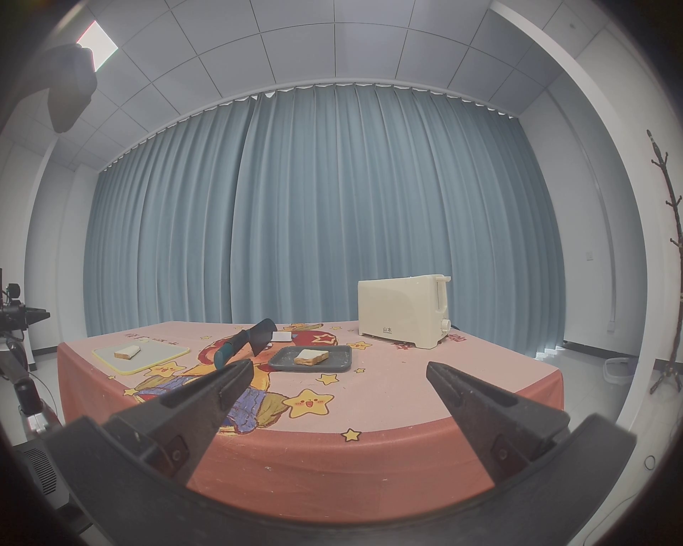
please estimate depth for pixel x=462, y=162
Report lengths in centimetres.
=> 129.1 cm
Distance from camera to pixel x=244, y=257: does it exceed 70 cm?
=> Yes
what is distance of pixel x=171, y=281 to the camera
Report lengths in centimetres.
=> 124.3 cm
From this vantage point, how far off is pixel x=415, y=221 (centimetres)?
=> 127.0 cm
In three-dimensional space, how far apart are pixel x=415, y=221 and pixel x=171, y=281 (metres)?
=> 2.039 m
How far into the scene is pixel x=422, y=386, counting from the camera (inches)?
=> 9.0 in
